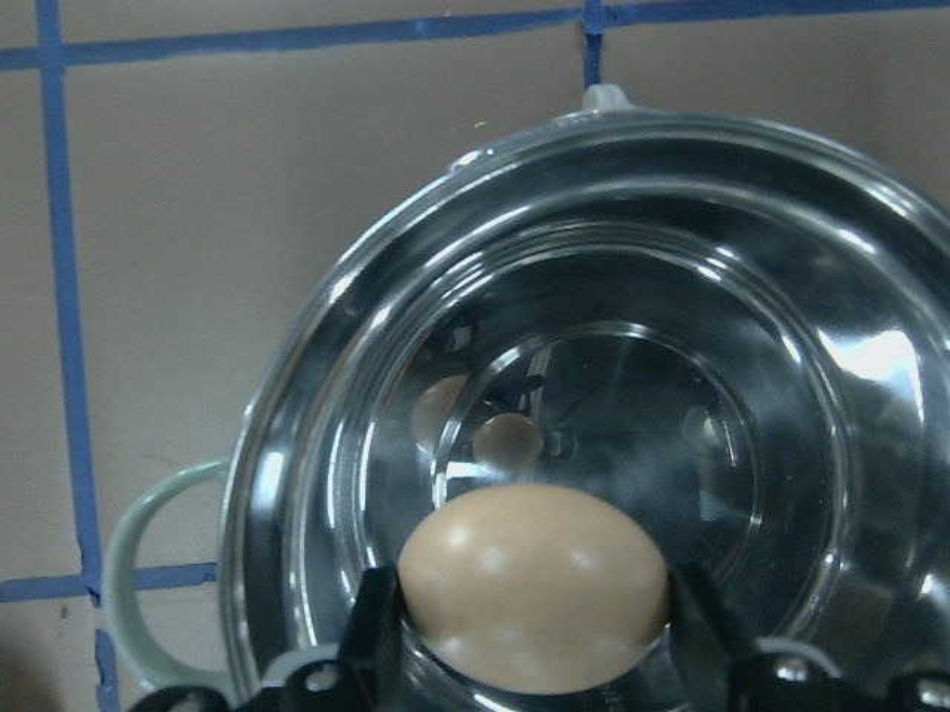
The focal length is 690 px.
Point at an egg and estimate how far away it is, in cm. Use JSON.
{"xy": [532, 582], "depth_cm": 13.6}
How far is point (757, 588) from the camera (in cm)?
26.6
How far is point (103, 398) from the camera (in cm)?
31.0
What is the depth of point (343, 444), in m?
0.22
